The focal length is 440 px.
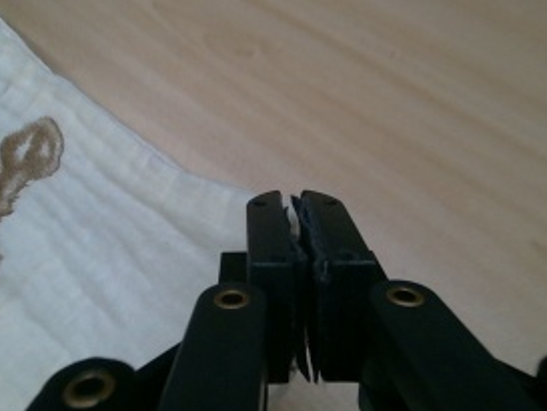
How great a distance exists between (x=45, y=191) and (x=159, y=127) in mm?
55

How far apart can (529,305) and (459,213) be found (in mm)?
43

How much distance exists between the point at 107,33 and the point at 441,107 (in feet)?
0.568

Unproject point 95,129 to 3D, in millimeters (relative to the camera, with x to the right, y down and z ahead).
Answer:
(-79, -34, 189)

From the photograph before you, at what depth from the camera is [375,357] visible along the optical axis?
70 millimetres

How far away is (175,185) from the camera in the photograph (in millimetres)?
179

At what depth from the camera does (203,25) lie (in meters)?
0.229

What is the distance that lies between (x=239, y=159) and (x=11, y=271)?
9.8 centimetres

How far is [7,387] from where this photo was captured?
137 mm

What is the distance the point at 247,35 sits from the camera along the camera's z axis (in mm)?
227

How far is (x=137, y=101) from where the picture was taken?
0.654 feet

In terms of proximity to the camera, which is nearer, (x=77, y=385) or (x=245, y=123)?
(x=77, y=385)

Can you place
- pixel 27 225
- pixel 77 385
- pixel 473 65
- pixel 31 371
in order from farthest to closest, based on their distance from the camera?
pixel 473 65 → pixel 27 225 → pixel 31 371 → pixel 77 385

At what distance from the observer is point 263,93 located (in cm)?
20.8

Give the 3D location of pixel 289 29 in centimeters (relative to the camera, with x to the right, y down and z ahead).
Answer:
(0.8, -9.5, 23.3)

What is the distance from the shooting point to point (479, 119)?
21.2 centimetres

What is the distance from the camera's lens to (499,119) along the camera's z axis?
0.700 ft

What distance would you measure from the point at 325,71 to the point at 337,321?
6.64 inches

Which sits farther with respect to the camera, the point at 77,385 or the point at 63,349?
the point at 63,349

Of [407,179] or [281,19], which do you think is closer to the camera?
[407,179]

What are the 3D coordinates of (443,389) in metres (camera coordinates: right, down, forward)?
(0.020, 0.022, 0.052)

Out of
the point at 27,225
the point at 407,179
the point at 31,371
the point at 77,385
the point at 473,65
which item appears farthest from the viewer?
the point at 473,65
